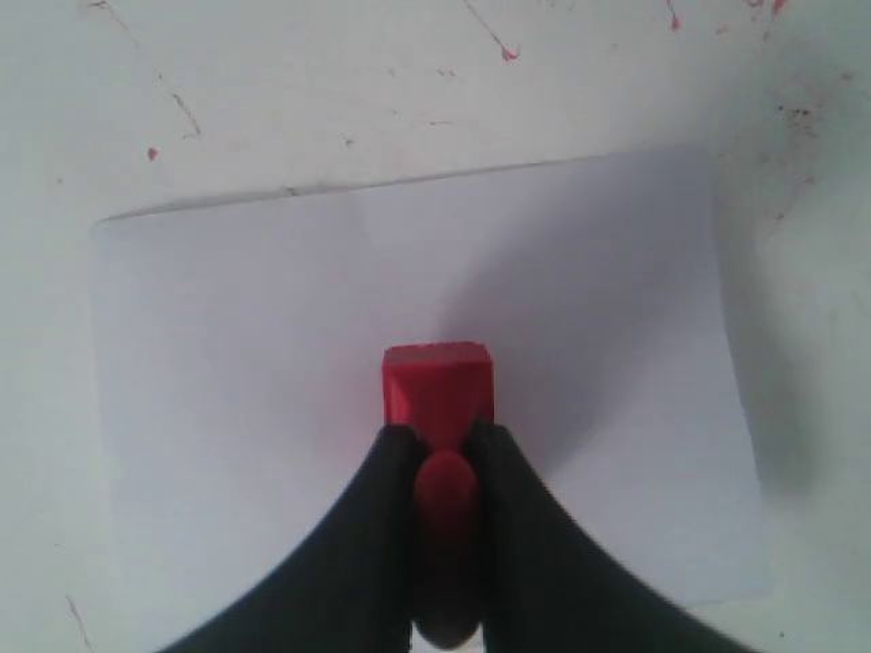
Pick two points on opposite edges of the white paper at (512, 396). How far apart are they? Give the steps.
Real size ~ 15.0 cm
Edges: (107, 447), (731, 370)
Apparent size = sqrt((731 - 107)**2 + (447 - 370)**2) = 629 px
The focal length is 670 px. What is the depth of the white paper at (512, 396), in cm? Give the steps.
Distance from the camera = focal length * real size / apparent size = 670 * 15.0 / 629 = 16.0 cm
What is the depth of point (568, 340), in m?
0.161
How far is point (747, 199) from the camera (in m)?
0.162
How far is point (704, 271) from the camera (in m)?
0.162
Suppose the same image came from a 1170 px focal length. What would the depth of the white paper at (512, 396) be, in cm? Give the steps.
Distance from the camera = focal length * real size / apparent size = 1170 * 15.0 / 629 = 27.9 cm
